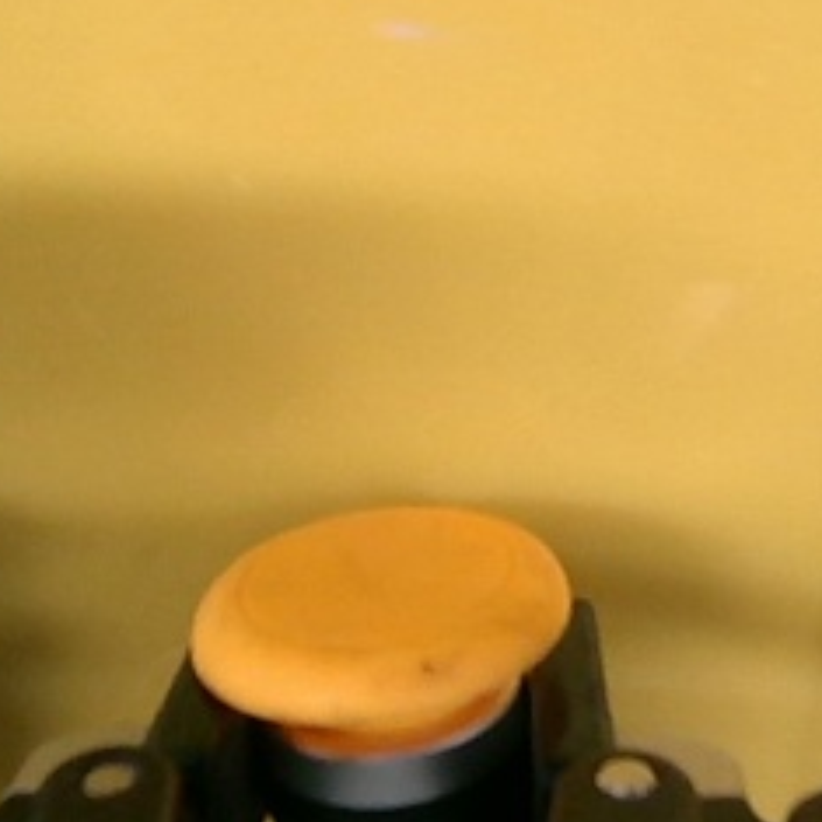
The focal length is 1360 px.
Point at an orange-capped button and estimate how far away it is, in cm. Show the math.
Location: (383, 634)
Opposite edges: (194, 629), (564, 629)
Apparent size = 564 − 194 = 370 px
True size ≈ 3.7 cm
Depth = focal length × true size / apparent size = 1360 × 3.7 / 370 = 13.6 cm
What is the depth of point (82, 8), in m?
0.160
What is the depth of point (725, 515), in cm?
17.2
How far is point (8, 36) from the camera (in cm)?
16.0
